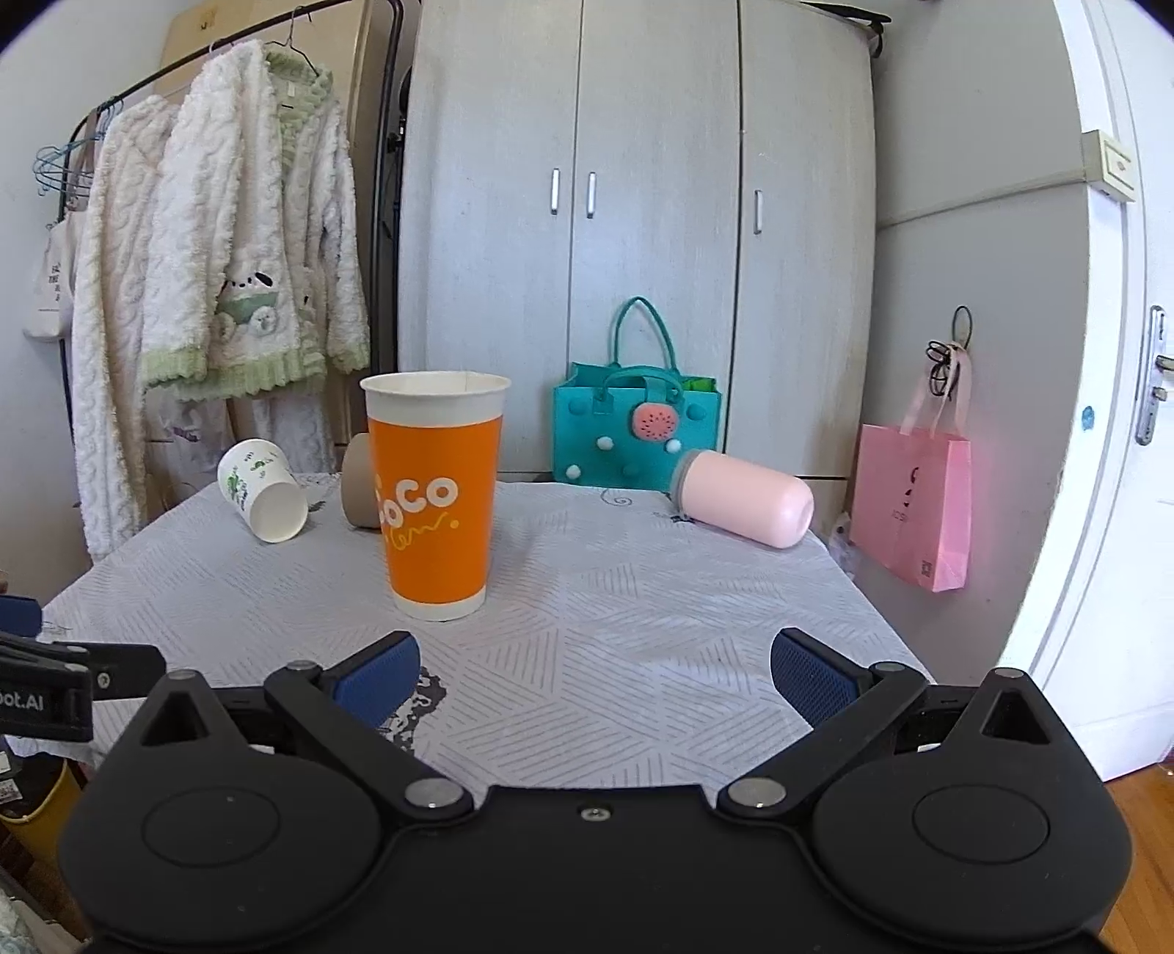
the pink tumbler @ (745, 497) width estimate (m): 0.061
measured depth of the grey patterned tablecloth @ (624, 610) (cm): 33.5
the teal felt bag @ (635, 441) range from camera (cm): 96.0
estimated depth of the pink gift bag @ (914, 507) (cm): 86.0
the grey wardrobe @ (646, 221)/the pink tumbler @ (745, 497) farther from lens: grey wardrobe
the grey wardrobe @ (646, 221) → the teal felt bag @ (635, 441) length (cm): 47.2
